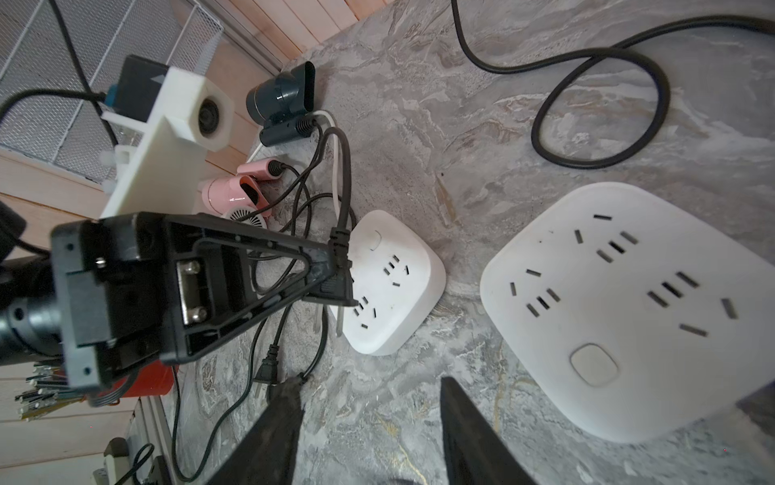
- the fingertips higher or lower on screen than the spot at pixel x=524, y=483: Higher
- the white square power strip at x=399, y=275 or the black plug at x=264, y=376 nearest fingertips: The white square power strip
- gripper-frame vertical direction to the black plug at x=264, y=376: Down
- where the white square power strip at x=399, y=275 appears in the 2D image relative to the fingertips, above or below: Above
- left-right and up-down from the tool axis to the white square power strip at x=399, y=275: 0.020 m to the right, 0.030 m down
